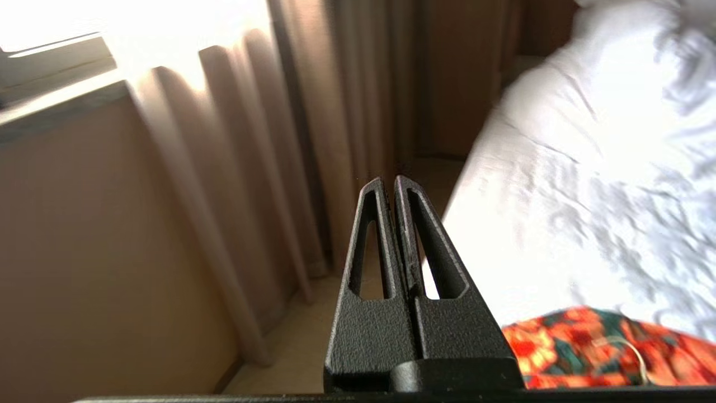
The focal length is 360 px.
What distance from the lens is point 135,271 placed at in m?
0.952

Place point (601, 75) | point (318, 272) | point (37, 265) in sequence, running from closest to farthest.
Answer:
point (37, 265) < point (601, 75) < point (318, 272)

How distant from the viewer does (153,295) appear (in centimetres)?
101.2

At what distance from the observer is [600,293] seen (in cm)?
78.7

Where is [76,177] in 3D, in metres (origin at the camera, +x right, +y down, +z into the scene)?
(-0.602, -0.060, 0.786)

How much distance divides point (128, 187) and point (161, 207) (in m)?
0.102

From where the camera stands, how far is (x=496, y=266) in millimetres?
881

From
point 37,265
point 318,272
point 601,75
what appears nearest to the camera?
point 37,265

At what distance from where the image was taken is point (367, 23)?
3.909ft

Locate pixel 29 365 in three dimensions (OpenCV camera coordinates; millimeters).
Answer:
(-661, 328, 738)

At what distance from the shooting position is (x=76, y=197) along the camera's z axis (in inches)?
31.17

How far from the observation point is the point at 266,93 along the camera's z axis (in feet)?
3.061

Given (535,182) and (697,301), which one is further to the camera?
(535,182)

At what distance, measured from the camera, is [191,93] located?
816 mm

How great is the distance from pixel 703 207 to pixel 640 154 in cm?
20.6

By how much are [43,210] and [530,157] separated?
4.472ft

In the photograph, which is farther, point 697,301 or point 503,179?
point 503,179

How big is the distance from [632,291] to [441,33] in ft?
5.286

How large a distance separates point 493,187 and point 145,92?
0.973 meters

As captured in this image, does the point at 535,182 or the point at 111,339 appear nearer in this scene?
the point at 111,339

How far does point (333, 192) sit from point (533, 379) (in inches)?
33.69

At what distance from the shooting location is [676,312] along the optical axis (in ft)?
2.394

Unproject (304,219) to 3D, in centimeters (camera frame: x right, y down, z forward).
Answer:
(-17.1, 4.7, 123.1)
